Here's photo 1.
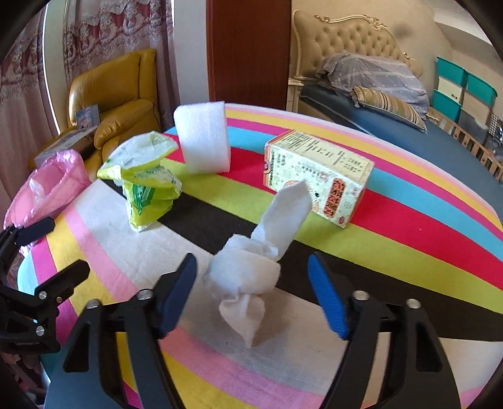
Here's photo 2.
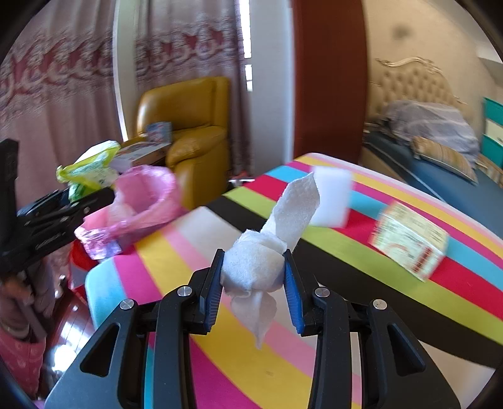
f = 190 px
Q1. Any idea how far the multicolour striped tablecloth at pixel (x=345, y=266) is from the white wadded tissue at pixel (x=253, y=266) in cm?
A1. 15.3

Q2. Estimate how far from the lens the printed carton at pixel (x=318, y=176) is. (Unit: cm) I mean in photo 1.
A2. 15.6

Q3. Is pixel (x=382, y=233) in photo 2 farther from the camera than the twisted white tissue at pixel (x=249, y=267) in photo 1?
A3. Yes.

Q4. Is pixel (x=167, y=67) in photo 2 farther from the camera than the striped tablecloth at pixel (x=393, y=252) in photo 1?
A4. Yes.

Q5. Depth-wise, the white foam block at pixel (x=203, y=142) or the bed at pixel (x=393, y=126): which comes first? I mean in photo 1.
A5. white foam block

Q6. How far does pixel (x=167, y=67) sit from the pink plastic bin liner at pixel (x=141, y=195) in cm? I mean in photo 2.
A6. 166.9

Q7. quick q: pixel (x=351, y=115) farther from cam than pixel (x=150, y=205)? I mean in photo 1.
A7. Yes.

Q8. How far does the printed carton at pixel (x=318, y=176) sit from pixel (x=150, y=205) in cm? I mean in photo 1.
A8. 15.1

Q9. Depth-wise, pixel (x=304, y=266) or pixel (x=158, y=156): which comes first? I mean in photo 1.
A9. pixel (x=304, y=266)

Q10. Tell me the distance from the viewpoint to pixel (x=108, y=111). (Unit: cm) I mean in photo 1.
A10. 98.0

